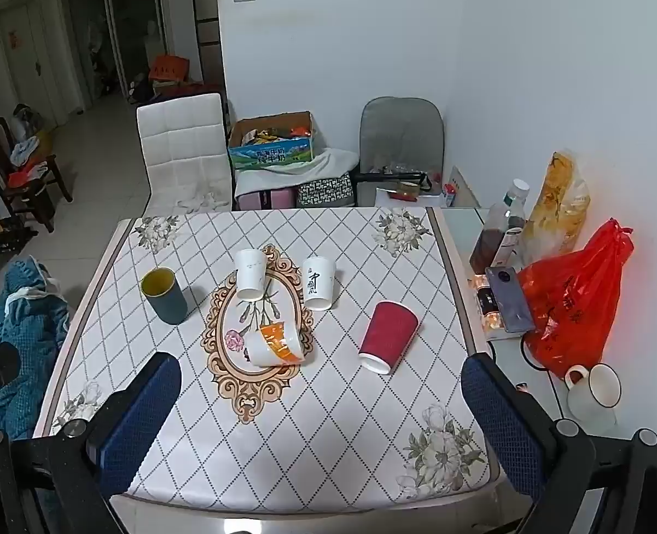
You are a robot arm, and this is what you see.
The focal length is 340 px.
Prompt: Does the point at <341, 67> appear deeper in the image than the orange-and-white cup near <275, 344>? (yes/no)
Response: Yes.

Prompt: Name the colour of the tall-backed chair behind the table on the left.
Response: The chair is white.

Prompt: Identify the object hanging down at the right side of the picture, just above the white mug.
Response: It is a red plastic bag.

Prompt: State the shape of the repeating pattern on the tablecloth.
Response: Diamonds

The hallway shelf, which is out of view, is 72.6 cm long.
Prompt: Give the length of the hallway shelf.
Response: 72.6 cm

